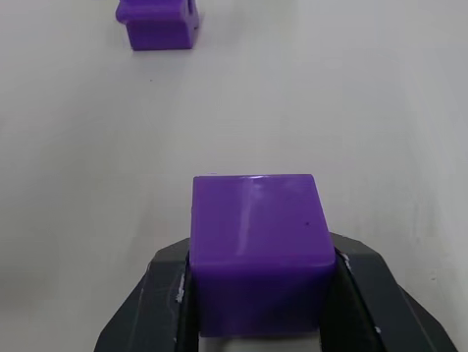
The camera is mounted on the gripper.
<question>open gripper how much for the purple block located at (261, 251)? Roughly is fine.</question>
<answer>Around 1 inch, I'd say.</answer>
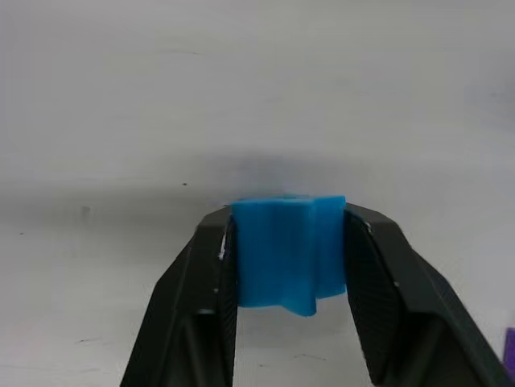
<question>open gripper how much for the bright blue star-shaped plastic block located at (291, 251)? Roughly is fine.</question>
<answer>Around 1 inch, I'd say.</answer>
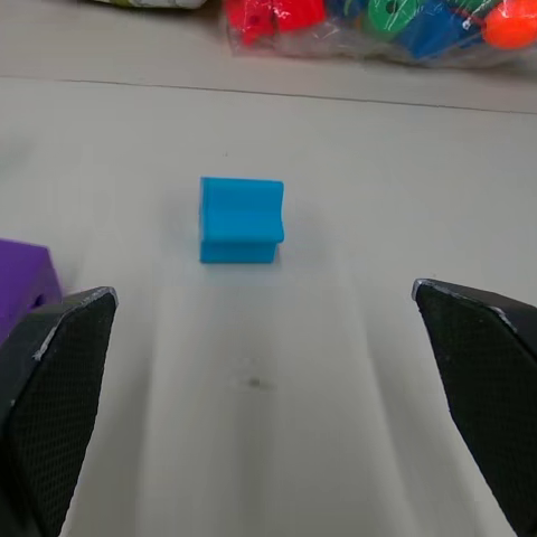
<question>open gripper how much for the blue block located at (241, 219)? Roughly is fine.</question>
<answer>Around 1 inch, I'd say.</answer>
